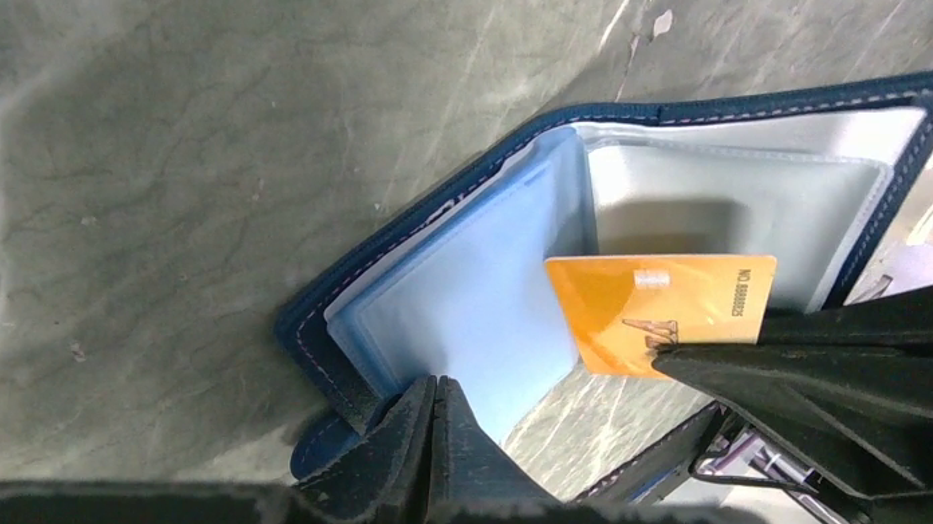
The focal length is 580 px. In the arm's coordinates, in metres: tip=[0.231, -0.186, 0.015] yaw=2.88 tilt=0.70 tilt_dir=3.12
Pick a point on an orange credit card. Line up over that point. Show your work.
Orange credit card: at (644, 303)
Spot straight below the gripper: (412, 364)
Gap right in the picture ≈ 0.062 m
Gap up in the picture ≈ 0.006 m
Picture right, in the arm's axes = (cos(yaw), sin(yaw)) = (cos(2.88), sin(2.88)) = (-0.966, 0.259)
Picture up, in the arm's axes = (-sin(yaw), cos(yaw)) = (-0.259, -0.966)
Move = gap right × picture right + gap up × picture up = 0.062 × (-0.966, 0.259) + 0.006 × (-0.259, -0.966) = (-0.061, 0.010) m
Target = tip + move = (0.231, -0.186) + (-0.061, 0.010) = (0.170, -0.176) m
Distance to move = √((-0.061)² + 0.010²) = 0.062 m
Lined up before moving (within 0.02 m)? 0.062 ≥ 0.02, so no
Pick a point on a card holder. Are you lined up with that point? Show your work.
Card holder: at (928, 94)
Spot straight below the gripper: (412, 364)
Gap right in the picture ≈ 0.095 m
Gap up in the picture ≈ 0.068 m
Picture right, in the arm's axes = (cos(yaw), sin(yaw)) = (cos(2.88), sin(2.88)) = (-0.966, 0.259)
Picture up, in the arm's axes = (-sin(yaw), cos(yaw)) = (-0.259, -0.966)
Move = gap right × picture right + gap up × picture up = 0.095 × (-0.966, 0.259) + 0.068 × (-0.259, -0.966) = (-0.109, -0.041) m
Target = tip + move = (0.231, -0.186) + (-0.109, -0.041) = (0.122, -0.227) m
Distance to move = √((-0.109)² + (-0.041)²) = 0.116 m
Lined up (within 0.02 m)? 0.116 ≥ 0.02, so no
